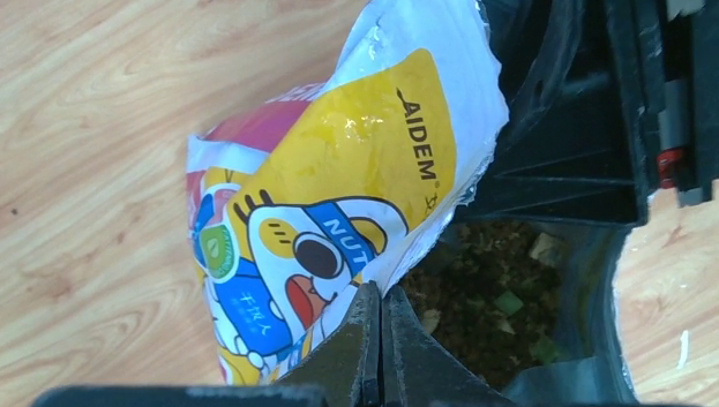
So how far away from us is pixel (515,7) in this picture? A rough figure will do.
7 inches
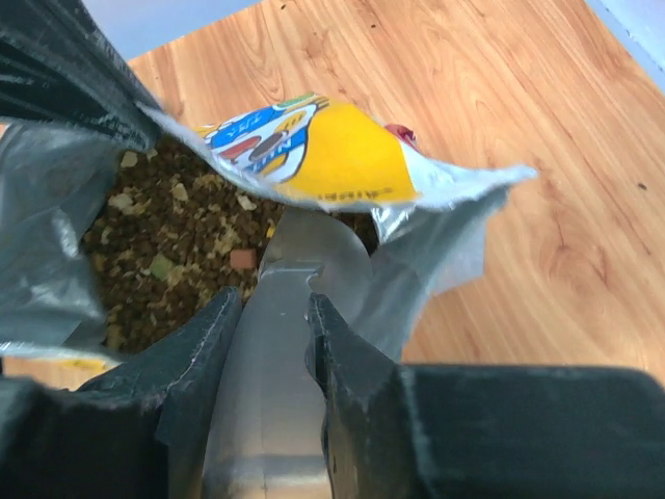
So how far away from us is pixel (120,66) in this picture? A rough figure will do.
5 inches
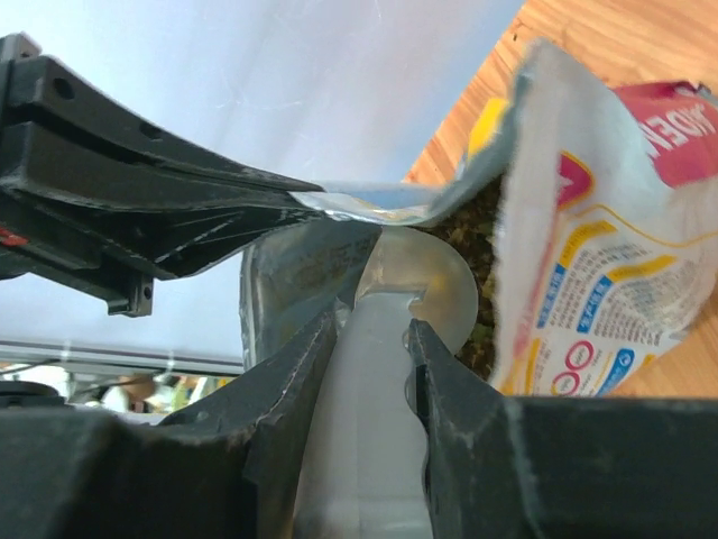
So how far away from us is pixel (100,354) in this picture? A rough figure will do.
32 inches
